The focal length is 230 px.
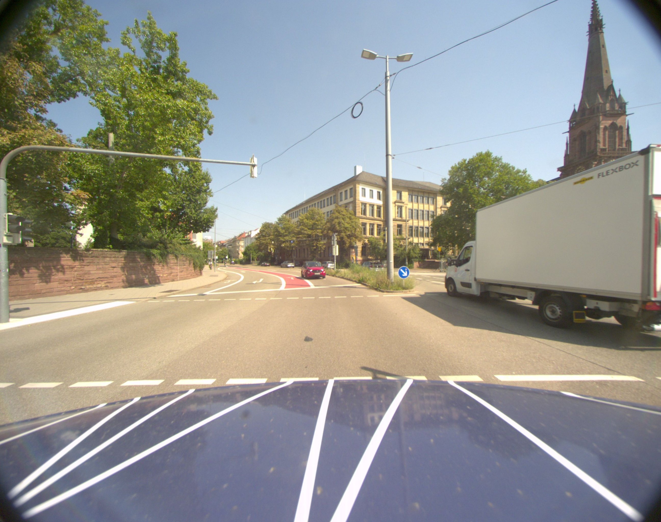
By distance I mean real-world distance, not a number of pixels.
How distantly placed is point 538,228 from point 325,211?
59840 millimetres

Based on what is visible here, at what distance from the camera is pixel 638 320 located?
3.84m

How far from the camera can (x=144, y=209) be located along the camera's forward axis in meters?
16.4

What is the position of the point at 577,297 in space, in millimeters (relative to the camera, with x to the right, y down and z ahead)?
(4865, 668, 4603)

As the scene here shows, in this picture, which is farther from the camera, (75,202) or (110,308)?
(75,202)

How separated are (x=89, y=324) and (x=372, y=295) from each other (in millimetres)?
10169

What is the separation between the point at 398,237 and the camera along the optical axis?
56081 mm

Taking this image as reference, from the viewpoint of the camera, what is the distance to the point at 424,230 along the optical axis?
5994 cm

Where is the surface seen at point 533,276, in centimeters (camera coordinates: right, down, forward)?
(485, 32, 557)

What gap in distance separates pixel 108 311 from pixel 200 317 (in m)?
4.67

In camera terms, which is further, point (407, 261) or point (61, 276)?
point (407, 261)

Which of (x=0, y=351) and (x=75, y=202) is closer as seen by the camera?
(x=0, y=351)

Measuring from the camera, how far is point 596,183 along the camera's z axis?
429 centimetres

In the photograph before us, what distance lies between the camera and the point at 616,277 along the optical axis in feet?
13.0

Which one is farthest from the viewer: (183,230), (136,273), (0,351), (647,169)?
(183,230)

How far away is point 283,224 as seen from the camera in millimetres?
70586

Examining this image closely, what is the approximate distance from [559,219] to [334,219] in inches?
1602

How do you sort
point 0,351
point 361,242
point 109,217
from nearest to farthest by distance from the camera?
point 0,351 < point 109,217 < point 361,242

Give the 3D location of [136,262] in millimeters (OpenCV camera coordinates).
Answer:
(-12849, -80, 15239)

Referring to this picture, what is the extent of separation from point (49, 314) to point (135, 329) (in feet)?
16.7

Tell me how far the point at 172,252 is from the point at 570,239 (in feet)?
76.7

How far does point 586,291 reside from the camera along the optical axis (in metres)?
4.41

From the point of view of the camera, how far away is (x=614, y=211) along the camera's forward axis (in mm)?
3991
